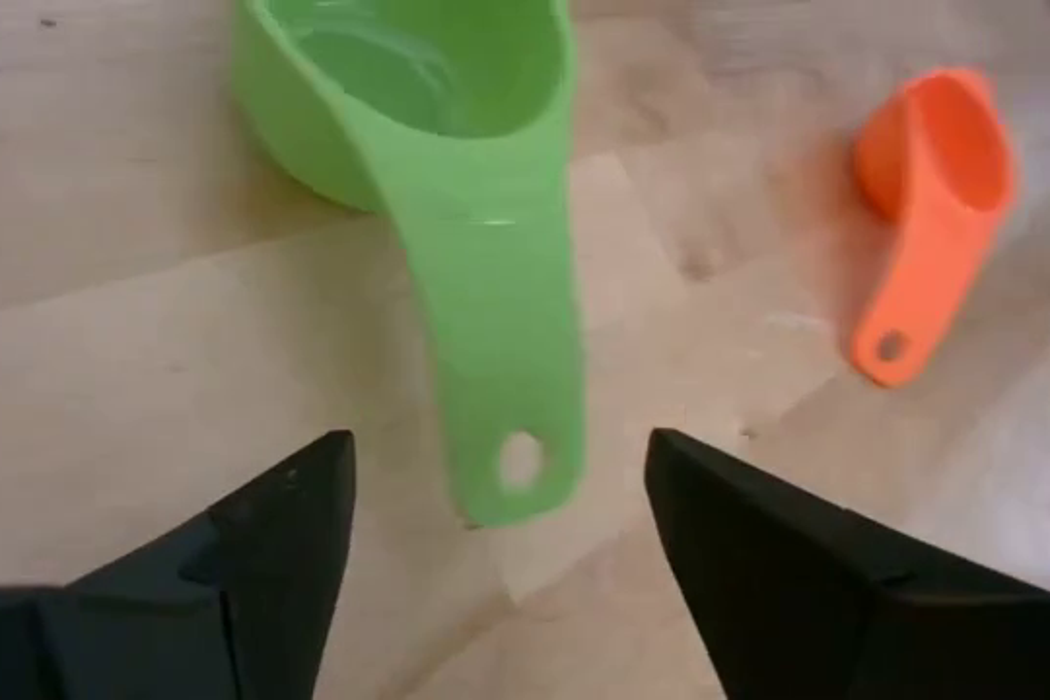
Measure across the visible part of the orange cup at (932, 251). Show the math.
Real span ≈ 10.7 cm
Edges: (930, 357), (936, 73)
Span in the image = √((936 − 930)² + (357 − 73)²) = 284 px
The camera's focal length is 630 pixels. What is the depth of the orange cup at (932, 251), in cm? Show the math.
Distance from the camera = focal length × real span / span in the image = 630 × 10.7 / 284 = 23.7 cm
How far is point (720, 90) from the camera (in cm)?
23.4
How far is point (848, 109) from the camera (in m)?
0.277
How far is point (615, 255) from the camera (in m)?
0.181
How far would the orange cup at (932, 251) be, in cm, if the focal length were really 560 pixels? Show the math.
Distance from the camera = focal length × real span / span in the image = 560 × 10.7 / 284 = 21.1 cm
